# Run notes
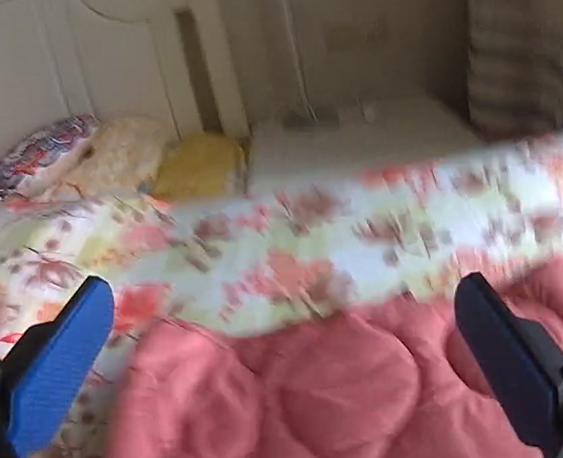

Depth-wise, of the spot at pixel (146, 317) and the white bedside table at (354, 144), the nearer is the spot at pixel (146, 317).
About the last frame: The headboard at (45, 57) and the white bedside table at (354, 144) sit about 36.3 inches from each other.
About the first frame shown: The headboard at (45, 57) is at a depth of 39.7 inches.
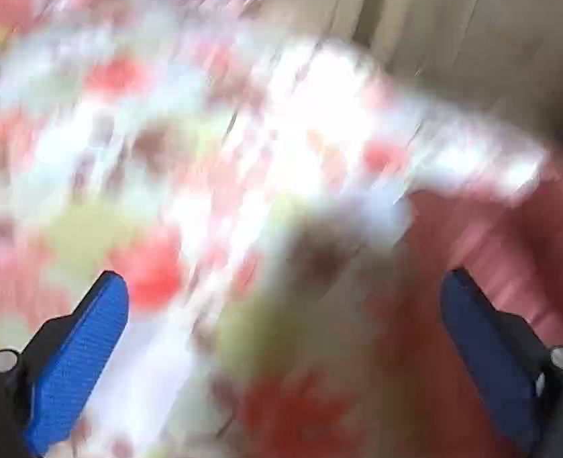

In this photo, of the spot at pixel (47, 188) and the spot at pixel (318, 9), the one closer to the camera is the spot at pixel (47, 188).
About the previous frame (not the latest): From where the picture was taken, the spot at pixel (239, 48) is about 41.4 inches away.
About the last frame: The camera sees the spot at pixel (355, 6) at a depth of 41.8 inches.
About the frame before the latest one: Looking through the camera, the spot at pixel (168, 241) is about 18.8 inches away.
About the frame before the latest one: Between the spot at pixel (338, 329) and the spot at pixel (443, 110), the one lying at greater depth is the spot at pixel (443, 110).
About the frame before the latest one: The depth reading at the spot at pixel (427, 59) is 42.6 inches.
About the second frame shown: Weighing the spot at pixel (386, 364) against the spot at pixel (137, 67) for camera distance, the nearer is the spot at pixel (386, 364).
